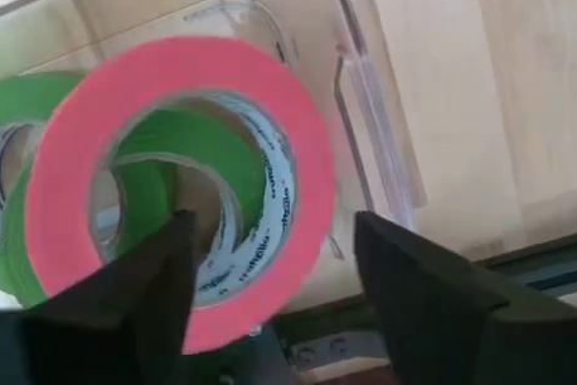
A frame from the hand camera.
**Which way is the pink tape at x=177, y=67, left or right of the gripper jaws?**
Left, as far as I can tell.

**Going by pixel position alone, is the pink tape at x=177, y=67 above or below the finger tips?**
The pink tape at x=177, y=67 appears above the finger tips in the picture.

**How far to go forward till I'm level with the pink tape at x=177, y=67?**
About 1.9 inches along the axis.

